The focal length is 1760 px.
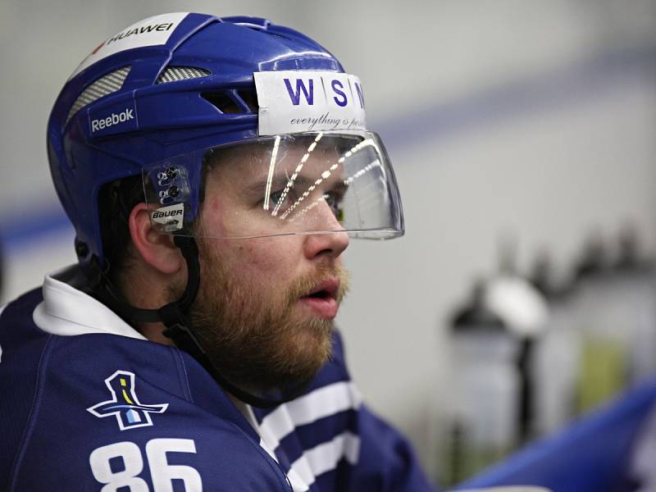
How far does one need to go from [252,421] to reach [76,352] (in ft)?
1.48

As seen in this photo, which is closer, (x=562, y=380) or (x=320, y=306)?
(x=320, y=306)

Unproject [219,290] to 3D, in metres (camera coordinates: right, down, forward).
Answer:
(-0.13, 0.05, 2.13)

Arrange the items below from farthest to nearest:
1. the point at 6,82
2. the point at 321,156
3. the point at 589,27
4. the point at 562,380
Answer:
the point at 589,27 > the point at 562,380 > the point at 6,82 > the point at 321,156

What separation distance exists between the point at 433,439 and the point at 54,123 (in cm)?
246

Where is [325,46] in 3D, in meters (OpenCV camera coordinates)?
(-0.01, -0.52, 4.62)

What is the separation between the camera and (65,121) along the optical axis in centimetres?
222

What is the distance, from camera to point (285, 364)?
2.15 metres

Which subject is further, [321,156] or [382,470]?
[382,470]

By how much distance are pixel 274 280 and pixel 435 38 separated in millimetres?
3504

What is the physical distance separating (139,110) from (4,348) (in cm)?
32

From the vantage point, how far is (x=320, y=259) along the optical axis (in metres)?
2.14

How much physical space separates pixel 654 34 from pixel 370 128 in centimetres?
385

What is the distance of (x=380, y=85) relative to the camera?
5.05 meters

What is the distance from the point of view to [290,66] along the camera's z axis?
209cm

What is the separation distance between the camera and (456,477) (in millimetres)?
4090

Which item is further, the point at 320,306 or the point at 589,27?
the point at 589,27

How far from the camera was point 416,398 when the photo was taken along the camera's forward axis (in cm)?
551

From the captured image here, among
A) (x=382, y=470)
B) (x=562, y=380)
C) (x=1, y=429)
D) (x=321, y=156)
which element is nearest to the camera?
(x=1, y=429)

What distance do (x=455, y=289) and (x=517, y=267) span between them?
1.62 ft

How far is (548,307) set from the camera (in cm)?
475

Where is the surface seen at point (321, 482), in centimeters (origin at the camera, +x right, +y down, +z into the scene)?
(-1, 35, 259)

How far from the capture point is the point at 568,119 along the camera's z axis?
7141mm
